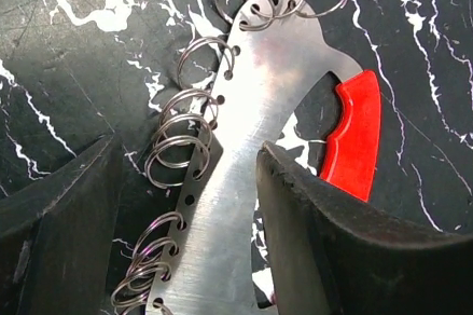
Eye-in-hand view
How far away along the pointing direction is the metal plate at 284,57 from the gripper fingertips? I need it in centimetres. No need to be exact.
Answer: 4 cm
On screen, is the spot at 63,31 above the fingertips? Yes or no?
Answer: yes
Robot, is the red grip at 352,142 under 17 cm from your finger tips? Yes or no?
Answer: yes
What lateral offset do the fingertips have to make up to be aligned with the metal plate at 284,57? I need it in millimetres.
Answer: right: 39 mm
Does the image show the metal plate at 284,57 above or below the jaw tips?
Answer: above
